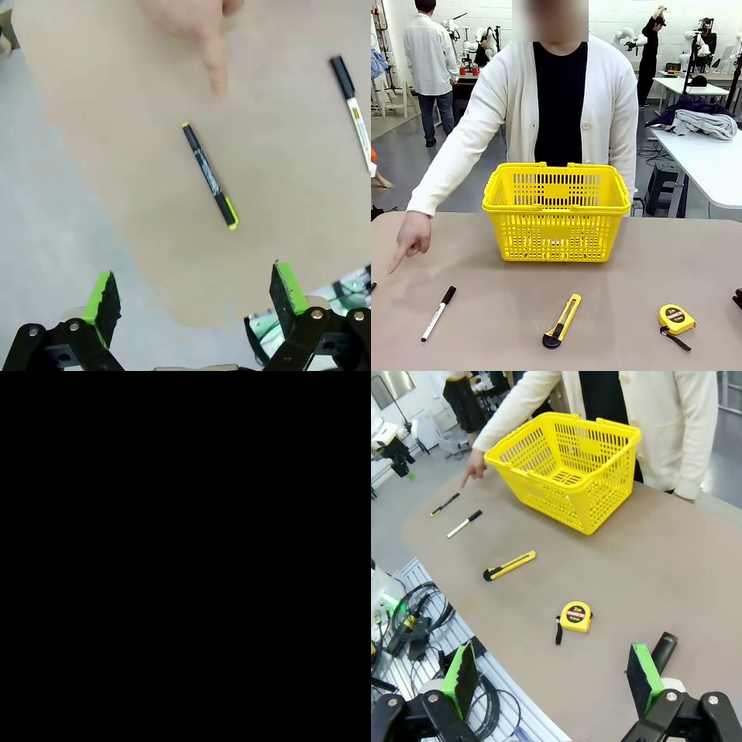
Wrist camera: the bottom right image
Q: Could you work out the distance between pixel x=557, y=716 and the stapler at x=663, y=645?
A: 23 centimetres
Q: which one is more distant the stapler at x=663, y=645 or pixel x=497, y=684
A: pixel x=497, y=684
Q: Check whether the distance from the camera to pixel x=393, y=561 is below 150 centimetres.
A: no
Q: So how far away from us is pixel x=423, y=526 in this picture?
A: 93 centimetres
